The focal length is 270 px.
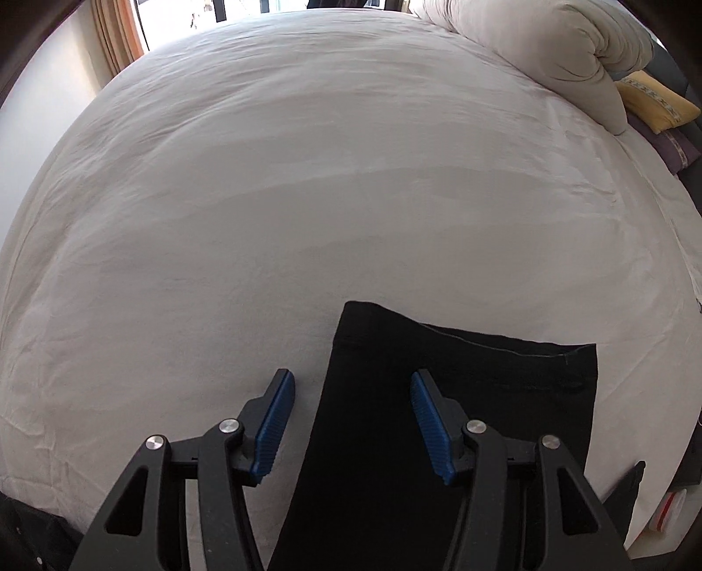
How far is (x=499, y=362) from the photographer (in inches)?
5.01

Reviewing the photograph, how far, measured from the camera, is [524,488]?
0.179 feet

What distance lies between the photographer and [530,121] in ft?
0.874

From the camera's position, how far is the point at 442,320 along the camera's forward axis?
14.1cm

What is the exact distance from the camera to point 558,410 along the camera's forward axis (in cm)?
12.3

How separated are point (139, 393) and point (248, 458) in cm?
9.9

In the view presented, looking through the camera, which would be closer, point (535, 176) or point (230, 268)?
point (230, 268)

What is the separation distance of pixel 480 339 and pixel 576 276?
0.419ft

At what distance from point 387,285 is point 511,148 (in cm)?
23.5

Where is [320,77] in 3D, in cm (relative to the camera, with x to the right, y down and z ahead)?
(-3.3, -26.2, 23.1)

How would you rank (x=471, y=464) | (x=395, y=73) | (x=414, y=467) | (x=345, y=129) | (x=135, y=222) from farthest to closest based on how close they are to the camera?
(x=395, y=73), (x=345, y=129), (x=135, y=222), (x=414, y=467), (x=471, y=464)

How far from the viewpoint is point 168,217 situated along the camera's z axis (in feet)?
0.483

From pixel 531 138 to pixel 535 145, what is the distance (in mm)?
15

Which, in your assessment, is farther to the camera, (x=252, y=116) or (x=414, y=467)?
(x=252, y=116)

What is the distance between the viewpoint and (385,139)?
0.631 feet

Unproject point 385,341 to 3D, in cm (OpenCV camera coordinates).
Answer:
(1.7, 1.9, 12.8)

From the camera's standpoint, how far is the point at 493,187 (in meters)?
0.187
